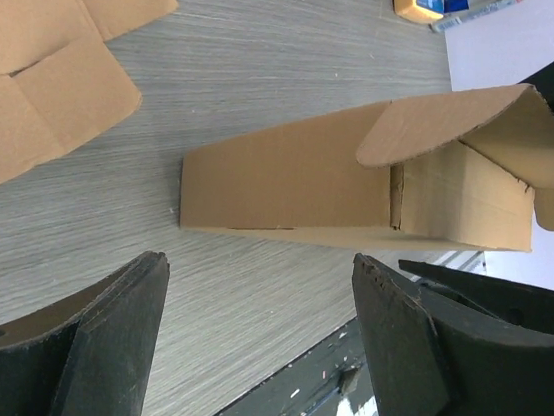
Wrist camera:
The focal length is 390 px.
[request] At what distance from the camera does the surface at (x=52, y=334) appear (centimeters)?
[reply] Somewhere near 7 centimeters.
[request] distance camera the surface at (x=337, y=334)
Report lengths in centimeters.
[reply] It's about 45 centimeters away.
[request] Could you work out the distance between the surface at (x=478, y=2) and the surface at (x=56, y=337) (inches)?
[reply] Approximately 29 inches.
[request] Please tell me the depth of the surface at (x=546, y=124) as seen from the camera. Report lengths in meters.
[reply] Close to 0.19 meters.
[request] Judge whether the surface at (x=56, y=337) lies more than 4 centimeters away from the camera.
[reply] yep
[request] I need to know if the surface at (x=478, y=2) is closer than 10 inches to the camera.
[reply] nope
